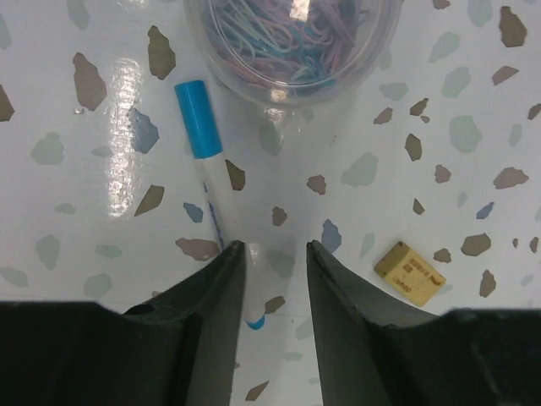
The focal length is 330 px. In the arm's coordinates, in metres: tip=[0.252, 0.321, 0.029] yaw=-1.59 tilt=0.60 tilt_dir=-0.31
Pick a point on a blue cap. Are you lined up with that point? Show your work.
Blue cap: at (192, 96)
Where the gripper would land if lowered vertically: (267, 233)
Error right in the image ≈ -0.031 m
Error up in the image ≈ 0.064 m
Image right, in the arm's axes = (cos(yaw), sin(yaw)) = (cos(-1.59), sin(-1.59)) = (-0.019, -1.000)
Image up, in the arm's axes = (-sin(yaw), cos(yaw)) = (1.000, -0.019)
Move = error right × image right + error up × image up = -0.031 × (-0.019, -1.000) + 0.064 × (1.000, -0.019) = (0.065, 0.030) m
Target = tip + move = (0.252, 0.321) + (0.065, 0.030) = (0.317, 0.351) m
Length of the move = √(0.065² + 0.030²) = 0.072 m
Lined up (within 0.02 m)? 0.072 ≥ 0.02, so no
